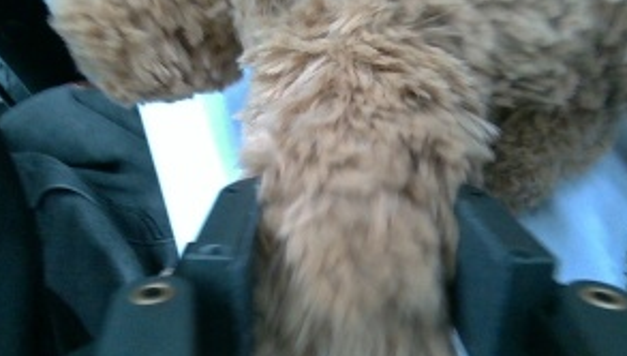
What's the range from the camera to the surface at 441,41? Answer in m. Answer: 0.096m.
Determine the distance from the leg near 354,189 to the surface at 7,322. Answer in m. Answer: 0.212m.
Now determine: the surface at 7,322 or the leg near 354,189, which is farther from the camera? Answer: The surface at 7,322.
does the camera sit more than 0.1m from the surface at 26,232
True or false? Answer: True.
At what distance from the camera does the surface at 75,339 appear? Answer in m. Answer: 0.258m.
